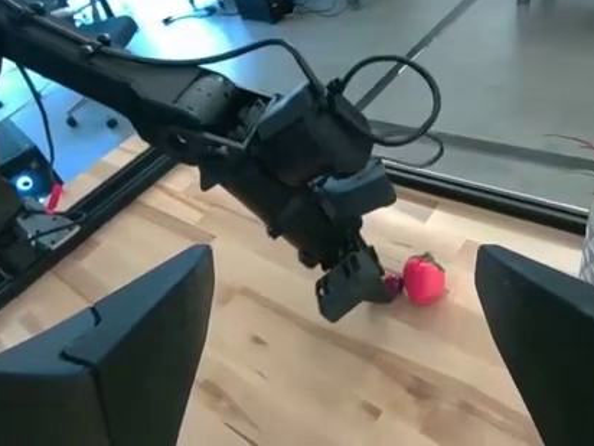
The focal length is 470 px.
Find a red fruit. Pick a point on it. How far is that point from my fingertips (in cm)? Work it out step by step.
Where the fingertips would meet: at (358, 263), depth ≈ 10.9 cm
Red fruit: at (423, 272), depth ≈ 48.1 cm
Ahead = object depth - fingertip depth = 48.1 - 10.9 = 37.2 cm
Right of the fingertips ≈ 10.2 cm
Down from the fingertips ≈ 7.2 cm
Total distance = √(ahead² + right² + down²) = √(37.2² + 10.2² + 7.2²) = 39.2 cm
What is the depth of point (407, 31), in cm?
319.9
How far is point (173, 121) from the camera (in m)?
0.365
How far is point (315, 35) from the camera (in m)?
3.485
